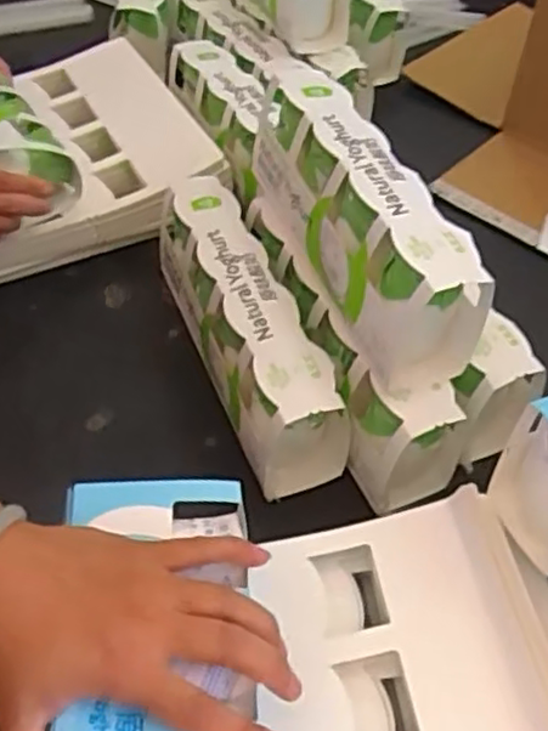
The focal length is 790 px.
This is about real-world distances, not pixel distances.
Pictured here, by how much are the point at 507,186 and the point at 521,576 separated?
569 millimetres

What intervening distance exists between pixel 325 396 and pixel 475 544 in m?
0.14

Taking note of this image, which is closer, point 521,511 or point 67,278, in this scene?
point 521,511

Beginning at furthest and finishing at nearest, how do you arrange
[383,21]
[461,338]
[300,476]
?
[383,21] > [300,476] > [461,338]

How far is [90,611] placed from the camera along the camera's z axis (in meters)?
0.38

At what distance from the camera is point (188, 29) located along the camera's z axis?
36.06 inches

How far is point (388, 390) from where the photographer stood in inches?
21.16

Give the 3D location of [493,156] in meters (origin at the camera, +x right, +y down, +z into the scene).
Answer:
(0.259, -0.247, 0.903)

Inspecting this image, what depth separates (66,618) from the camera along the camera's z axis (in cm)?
37.6

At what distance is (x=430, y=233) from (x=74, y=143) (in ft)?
1.46

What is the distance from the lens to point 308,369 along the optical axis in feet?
1.83

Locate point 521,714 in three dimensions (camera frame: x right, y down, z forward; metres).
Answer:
(0.129, 0.181, 0.421)

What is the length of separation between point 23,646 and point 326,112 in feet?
1.38

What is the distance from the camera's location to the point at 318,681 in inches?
17.34

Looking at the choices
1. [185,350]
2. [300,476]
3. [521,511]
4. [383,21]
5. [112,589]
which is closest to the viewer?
[112,589]

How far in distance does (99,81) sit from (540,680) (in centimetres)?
70.7

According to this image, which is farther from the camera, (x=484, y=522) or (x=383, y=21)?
(x=383, y=21)

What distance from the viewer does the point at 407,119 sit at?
0.97m

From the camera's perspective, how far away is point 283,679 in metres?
0.39

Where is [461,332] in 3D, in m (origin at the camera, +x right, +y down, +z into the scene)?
(0.129, -0.023, 0.540)

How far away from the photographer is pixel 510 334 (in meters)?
0.58

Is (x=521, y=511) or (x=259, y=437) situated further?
(x=259, y=437)

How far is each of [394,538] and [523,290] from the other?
40.8 centimetres
